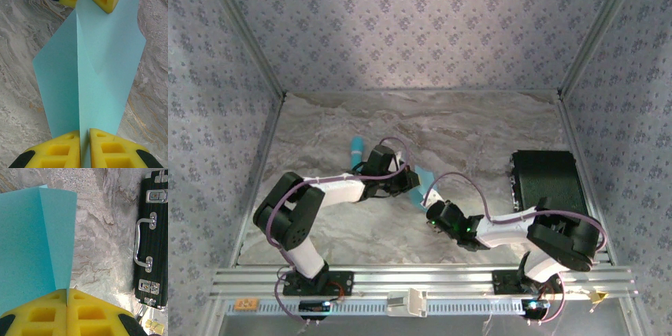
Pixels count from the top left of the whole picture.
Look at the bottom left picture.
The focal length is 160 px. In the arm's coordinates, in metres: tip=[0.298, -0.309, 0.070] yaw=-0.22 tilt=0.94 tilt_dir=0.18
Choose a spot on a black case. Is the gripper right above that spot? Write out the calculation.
Black case: pixel (156, 232)
Where the gripper would land: (15, 277)
Gap right in the image: about 0.310 m
Gap up in the image: about 0.013 m
Image right, in the arm's axes = (cos(yaw), sin(yaw)) = (cos(-0.22), sin(-0.22)) = (0.976, -0.218)
Image up, in the arm's axes = (-sin(yaw), cos(yaw)) = (0.218, 0.976)
Move = gap right * image right + gap up * image up = 0.310 * (0.976, -0.218) + 0.013 * (0.218, 0.976) = (0.305, -0.055) m
Goal = tip + move = (0.298, -0.309) + (0.305, -0.055) = (0.603, -0.364) m
Length of the move = sqrt(0.305^2 + (-0.055)^2) = 0.310 m
Lined up (within 0.02 m)? 0.310 >= 0.02, so no
